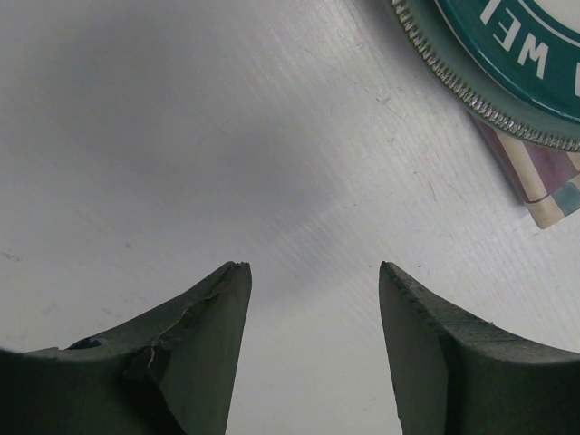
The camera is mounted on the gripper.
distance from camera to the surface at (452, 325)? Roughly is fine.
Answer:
0.08 m.
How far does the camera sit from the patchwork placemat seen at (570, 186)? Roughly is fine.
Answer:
0.16 m.
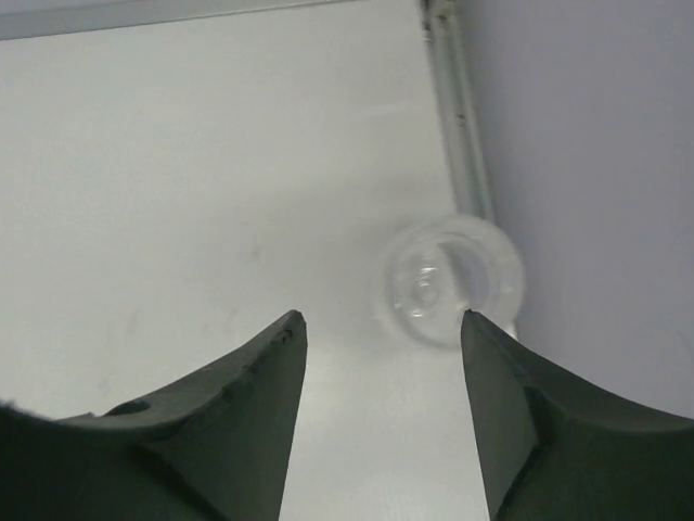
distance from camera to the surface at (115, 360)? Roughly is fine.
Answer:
0.37 m.
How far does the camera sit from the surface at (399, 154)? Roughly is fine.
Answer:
0.38 m.
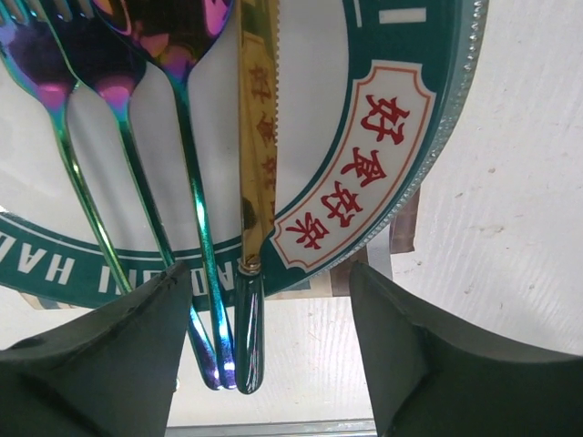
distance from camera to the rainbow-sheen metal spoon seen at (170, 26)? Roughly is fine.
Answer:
0.11 m.
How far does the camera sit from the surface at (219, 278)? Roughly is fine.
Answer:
0.17 m.
